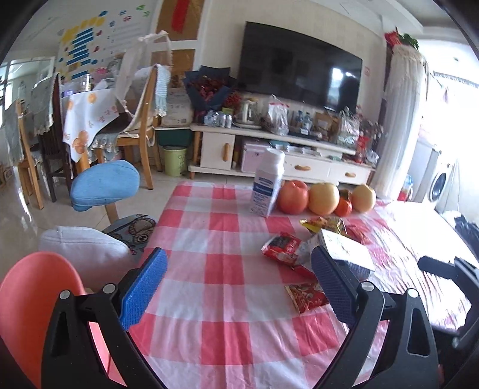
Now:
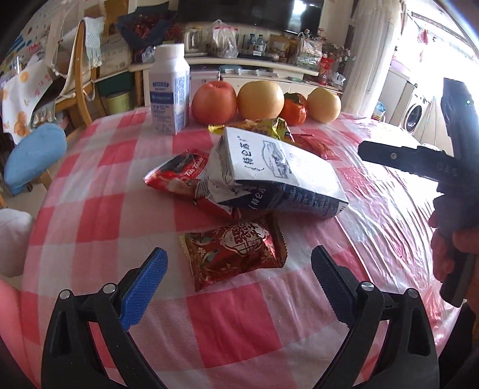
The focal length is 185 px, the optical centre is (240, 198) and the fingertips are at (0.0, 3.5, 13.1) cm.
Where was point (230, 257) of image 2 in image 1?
[321, 296]
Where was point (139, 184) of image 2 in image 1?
[252, 251]
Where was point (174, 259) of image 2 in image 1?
[283, 298]
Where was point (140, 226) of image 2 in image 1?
[258, 278]
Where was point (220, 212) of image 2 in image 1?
[310, 274]
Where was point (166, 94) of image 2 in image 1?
[268, 188]
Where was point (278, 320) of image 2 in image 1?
[338, 331]
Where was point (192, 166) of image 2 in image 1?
[290, 245]
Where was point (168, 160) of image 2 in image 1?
[272, 238]
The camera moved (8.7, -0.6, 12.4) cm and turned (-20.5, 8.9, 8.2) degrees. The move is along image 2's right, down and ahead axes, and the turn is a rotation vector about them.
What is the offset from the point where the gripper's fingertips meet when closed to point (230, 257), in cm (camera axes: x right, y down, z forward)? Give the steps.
In image 1: (321, 296)
Lens distortion: too large to triangulate
Depth by eye ≈ 11.8 cm
Right of the camera ≈ -0.7 cm
Down from the camera ≈ 3.9 cm
Offset = (right, down, depth) - fingertips = (-0.7, 3.9, 11.8) - (0.0, 3.5, 13.1) = (-0.7, 0.4, -1.3) cm
If I closed now, would that point be between the fingertips? yes
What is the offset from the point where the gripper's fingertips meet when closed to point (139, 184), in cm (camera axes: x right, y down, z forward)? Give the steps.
In image 1: (252, 251)
Lens distortion: too large to triangulate
Depth by eye ≈ 18.1 cm
Right of the camera ≈ -11.1 cm
Down from the camera ≈ -1.5 cm
Offset = (right, down, depth) - fingertips = (-11.1, -1.5, 18.1) - (0.0, 3.5, 13.1) = (-11.1, -5.0, 5.0) cm
If I closed now, would that point be between the fingertips? no
